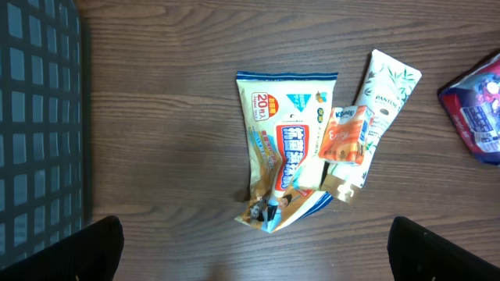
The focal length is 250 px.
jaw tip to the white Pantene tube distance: 13.2 inches
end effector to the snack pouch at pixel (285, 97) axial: 9.8 inches
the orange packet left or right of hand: right
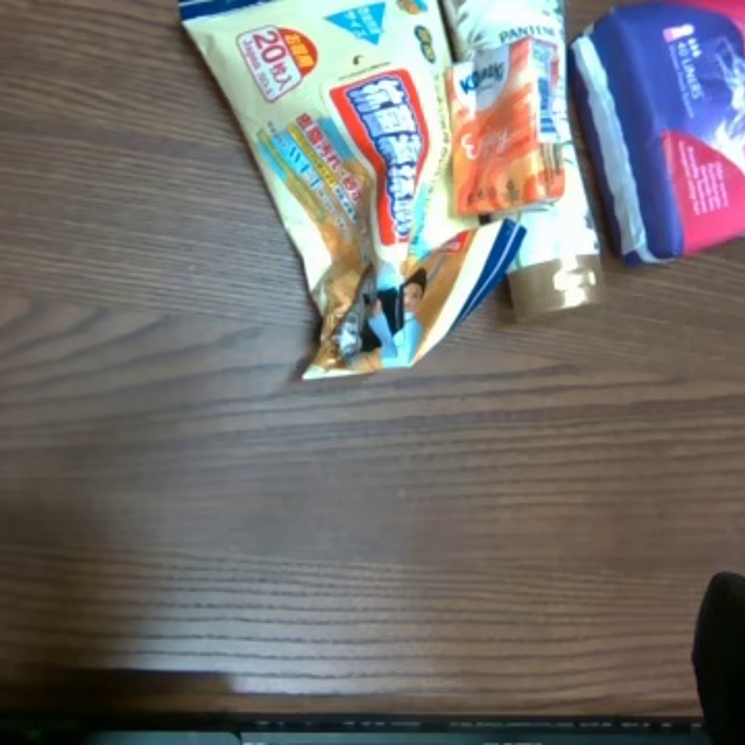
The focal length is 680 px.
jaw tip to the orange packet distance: 10.7 inches
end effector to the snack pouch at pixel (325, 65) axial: 11.0 inches
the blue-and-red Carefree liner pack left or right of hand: right
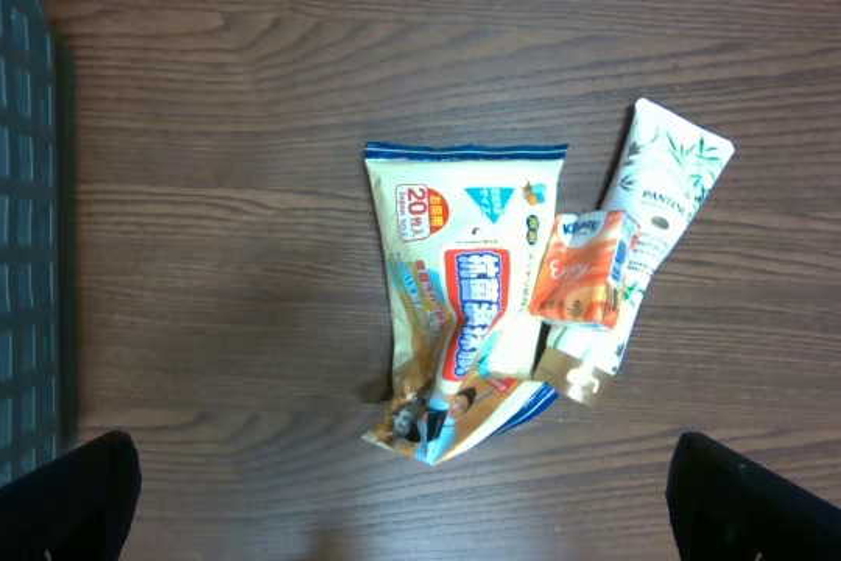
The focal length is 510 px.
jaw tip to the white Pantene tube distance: 13.2 inches
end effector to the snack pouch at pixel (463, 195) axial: 9.8 inches
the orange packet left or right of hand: right
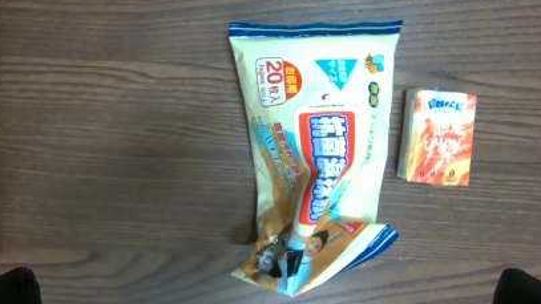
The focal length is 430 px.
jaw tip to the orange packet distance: 11.1 inches
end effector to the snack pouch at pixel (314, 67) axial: 9.8 inches
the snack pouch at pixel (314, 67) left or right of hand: right
